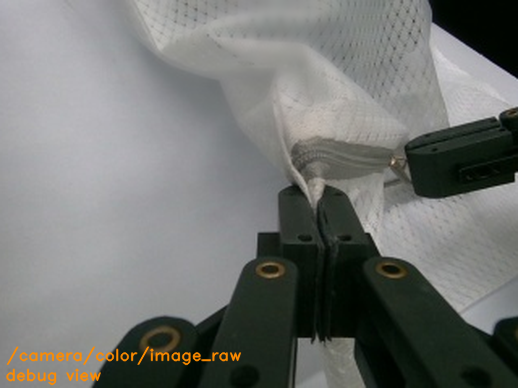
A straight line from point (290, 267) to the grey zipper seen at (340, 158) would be 7.4 cm long.
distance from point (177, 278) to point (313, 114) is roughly 9.3 cm
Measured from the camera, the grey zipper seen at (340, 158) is 13.6 cm away.
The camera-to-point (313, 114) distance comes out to 13.0 cm.
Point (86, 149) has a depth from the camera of 19.5 cm.
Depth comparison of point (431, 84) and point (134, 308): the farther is point (431, 84).
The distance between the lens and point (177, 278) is 15.9 cm.
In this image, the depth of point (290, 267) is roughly 7.3 cm.
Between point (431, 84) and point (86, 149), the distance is 20.3 cm.
